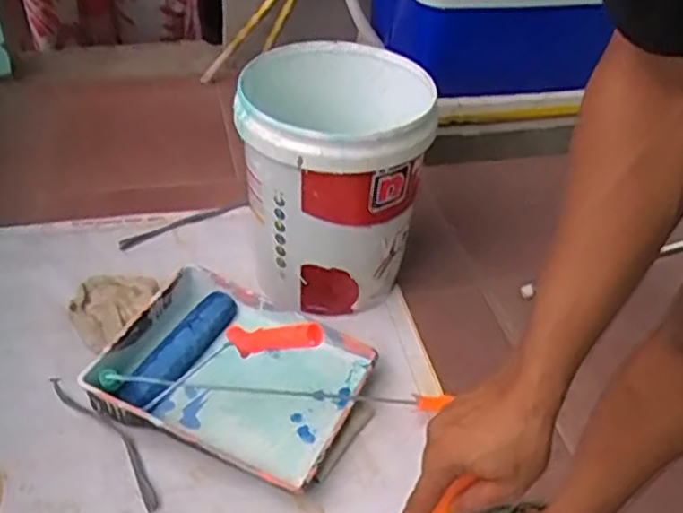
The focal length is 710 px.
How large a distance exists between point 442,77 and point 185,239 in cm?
58.0

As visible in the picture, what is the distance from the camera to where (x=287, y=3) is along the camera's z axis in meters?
1.459

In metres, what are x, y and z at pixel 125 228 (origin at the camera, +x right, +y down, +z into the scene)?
(-0.369, -0.048, 1.207)

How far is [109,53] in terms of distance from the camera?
4.940ft

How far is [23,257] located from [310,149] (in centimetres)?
52.7

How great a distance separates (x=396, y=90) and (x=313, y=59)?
0.132 metres

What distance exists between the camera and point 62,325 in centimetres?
103.6

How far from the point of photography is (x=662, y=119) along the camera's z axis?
418 mm

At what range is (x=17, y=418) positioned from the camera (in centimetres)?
94.3

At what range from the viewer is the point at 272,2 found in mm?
1470

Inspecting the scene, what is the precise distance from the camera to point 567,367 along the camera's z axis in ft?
1.548

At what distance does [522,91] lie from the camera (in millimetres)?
1336

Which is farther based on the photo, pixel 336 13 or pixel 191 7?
pixel 191 7

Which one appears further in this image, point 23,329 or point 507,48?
point 507,48

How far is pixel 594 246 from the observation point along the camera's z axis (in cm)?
45.0

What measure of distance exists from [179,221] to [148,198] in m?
0.139

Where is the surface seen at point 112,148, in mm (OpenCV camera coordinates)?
(-446, -210, 1380)

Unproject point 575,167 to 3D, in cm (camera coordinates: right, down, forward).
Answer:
(14.7, -5.6, 44.4)

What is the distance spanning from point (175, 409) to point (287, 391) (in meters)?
0.151

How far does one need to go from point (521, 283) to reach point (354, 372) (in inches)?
13.51

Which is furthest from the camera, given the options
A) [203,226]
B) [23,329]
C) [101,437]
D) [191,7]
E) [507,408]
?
[191,7]

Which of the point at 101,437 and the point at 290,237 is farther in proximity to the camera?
the point at 290,237

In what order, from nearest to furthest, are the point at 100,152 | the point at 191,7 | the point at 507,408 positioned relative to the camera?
the point at 507,408
the point at 100,152
the point at 191,7
